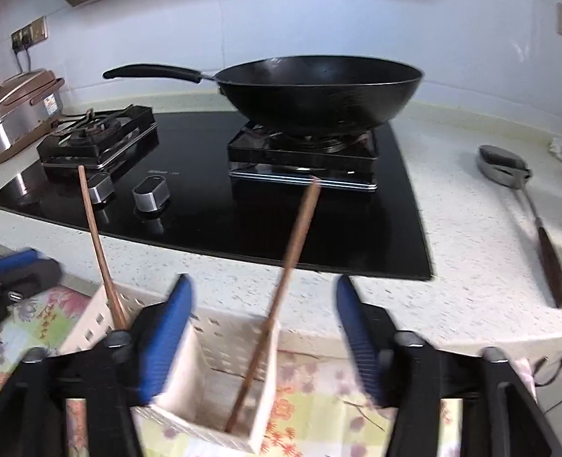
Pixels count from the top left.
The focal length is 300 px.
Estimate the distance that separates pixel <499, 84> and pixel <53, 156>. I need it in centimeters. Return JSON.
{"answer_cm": 105.7}

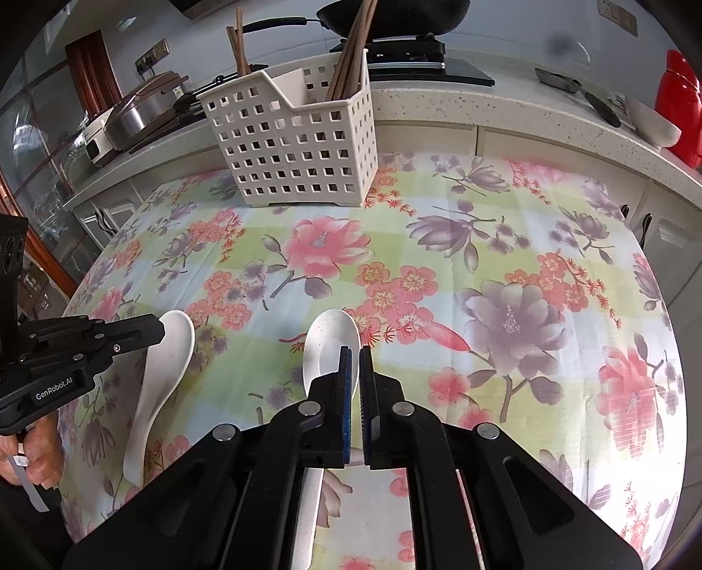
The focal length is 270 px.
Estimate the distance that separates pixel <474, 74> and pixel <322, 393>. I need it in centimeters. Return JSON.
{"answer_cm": 41.7}

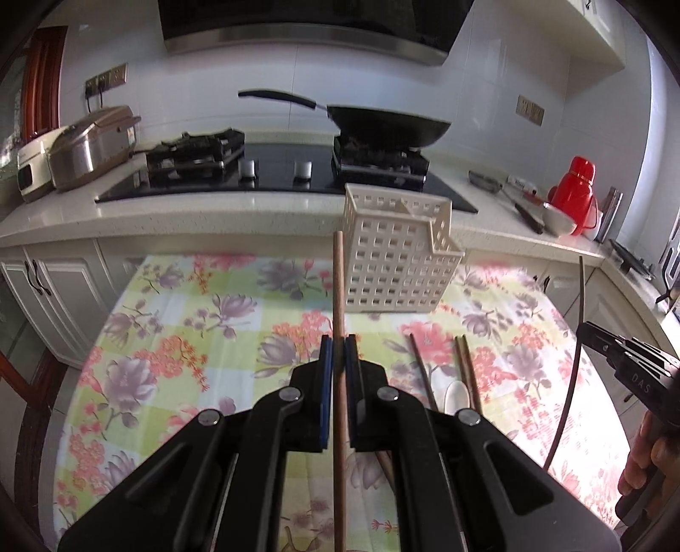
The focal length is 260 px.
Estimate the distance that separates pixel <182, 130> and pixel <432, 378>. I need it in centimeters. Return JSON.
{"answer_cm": 104.3}

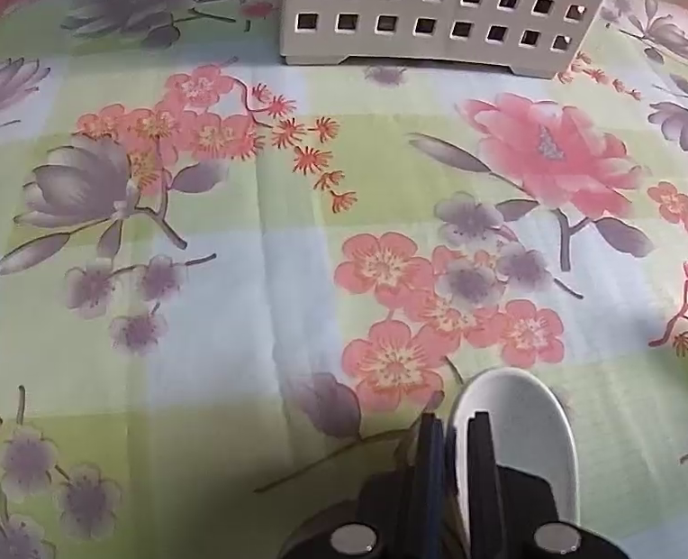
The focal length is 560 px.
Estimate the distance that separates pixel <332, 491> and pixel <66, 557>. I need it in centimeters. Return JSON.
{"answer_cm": 7.4}

